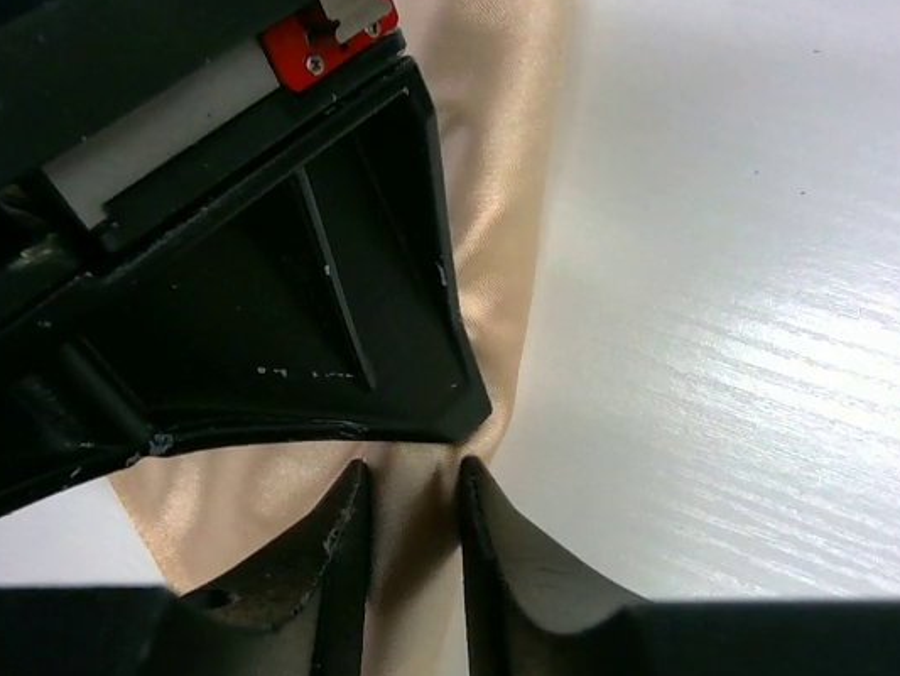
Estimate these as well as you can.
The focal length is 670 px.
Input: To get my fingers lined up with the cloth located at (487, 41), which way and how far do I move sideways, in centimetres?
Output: right by 1.9 cm
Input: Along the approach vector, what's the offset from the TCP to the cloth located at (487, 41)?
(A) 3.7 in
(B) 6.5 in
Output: (A) 3.7 in
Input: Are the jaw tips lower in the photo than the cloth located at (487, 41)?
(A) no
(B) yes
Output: (B) yes
